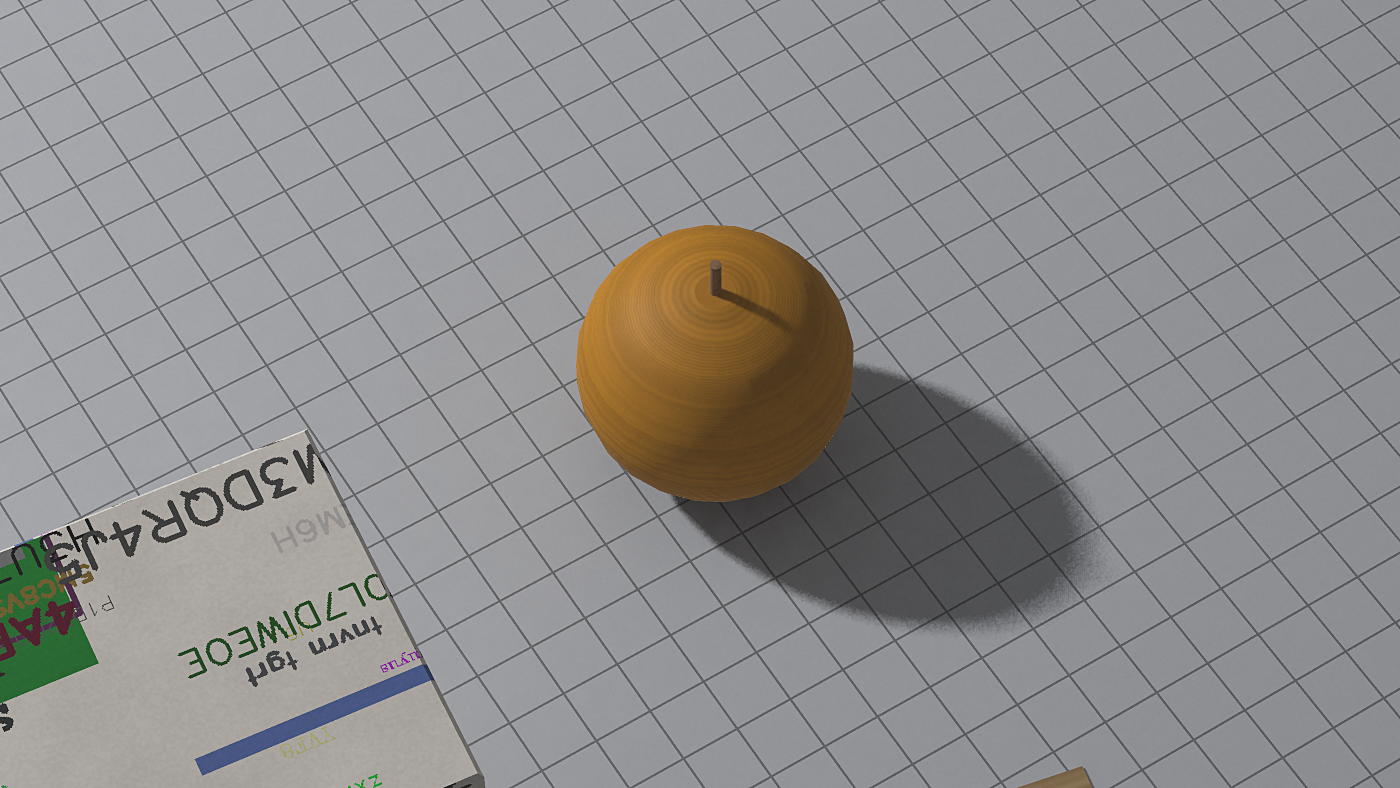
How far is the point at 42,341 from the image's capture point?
91.1cm

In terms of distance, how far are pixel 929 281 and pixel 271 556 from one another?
0.288 meters

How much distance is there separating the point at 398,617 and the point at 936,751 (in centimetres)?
22.1

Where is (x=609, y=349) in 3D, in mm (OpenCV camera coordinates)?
(-20, -10, 854)

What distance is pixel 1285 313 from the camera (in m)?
0.916

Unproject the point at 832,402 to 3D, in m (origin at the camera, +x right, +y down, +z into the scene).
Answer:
(0.029, 0.002, 0.859)

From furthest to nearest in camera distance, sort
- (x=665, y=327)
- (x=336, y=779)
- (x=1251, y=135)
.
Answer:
(x=1251, y=135) > (x=665, y=327) > (x=336, y=779)

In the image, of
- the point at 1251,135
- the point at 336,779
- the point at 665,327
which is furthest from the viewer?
the point at 1251,135

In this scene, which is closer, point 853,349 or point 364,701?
point 364,701

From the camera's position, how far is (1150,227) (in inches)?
36.57

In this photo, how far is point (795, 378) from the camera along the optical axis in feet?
2.785

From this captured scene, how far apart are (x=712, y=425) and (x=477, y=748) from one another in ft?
0.286

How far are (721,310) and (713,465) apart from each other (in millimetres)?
34

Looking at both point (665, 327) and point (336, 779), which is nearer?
point (336, 779)

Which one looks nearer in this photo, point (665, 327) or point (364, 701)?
point (364, 701)

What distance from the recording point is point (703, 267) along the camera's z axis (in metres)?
0.854

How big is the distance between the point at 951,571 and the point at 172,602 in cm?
26.0

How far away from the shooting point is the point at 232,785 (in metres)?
0.644

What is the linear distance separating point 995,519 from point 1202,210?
101 millimetres

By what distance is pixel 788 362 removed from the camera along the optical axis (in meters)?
0.848

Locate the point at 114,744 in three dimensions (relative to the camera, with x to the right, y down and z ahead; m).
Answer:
(-0.097, 0.058, 0.648)

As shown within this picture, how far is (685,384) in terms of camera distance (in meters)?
0.845

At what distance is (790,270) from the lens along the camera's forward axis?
2.817 feet
